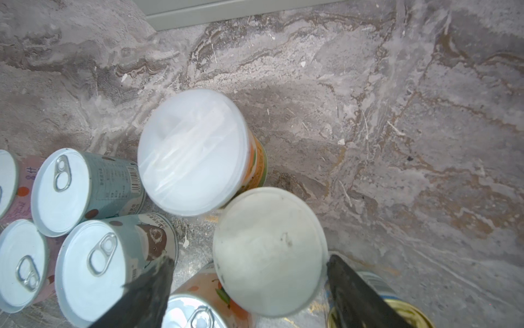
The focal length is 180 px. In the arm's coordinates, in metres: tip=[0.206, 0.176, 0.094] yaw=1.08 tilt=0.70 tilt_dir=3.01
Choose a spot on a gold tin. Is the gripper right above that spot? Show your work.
Gold tin: at (411, 315)
Going straight down, the gripper lands at: (247, 265)
Offset right in the picture: about 0.085 m
Offset up in the picture: about -0.027 m
Picture right, in the arm's axes = (cos(yaw), sin(yaw)) = (cos(1.08), sin(1.08)) = (0.471, 0.882)
Picture up, in the arm's axes = (-sin(yaw), cos(yaw)) = (-0.882, 0.471)
Move = offset right * picture right + offset up * picture up = 0.085 * (0.471, 0.882) + (-0.027) * (-0.882, 0.471) = (0.064, 0.062) m
New position = tip + move = (0.206, 0.176) + (0.064, 0.062) = (0.270, 0.238) m
Length of the move = sqrt(0.064^2 + 0.062^2) = 0.089 m
Lined up (within 0.02 m)? 0.089 >= 0.02, so no
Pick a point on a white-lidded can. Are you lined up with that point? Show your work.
White-lidded can: at (192, 150)
Going straight down, the gripper lands at: (247, 265)
Offset right in the picture: about -0.032 m
Offset up in the picture: about 0.058 m
Picture right, in the arm's axes = (cos(yaw), sin(yaw)) = (cos(1.08), sin(1.08)) = (0.471, 0.882)
Picture up, in the arm's axes = (-sin(yaw), cos(yaw)) = (-0.882, 0.471)
Move = offset right * picture right + offset up * picture up = -0.032 * (0.471, 0.882) + 0.058 * (-0.882, 0.471) = (-0.066, -0.001) m
New position = tip + move = (0.206, 0.176) + (-0.066, -0.001) = (0.140, 0.175) m
Length of the move = sqrt((-0.066)^2 + (-0.001)^2) = 0.066 m
Lined up (within 0.02 m)? 0.066 >= 0.02, so no
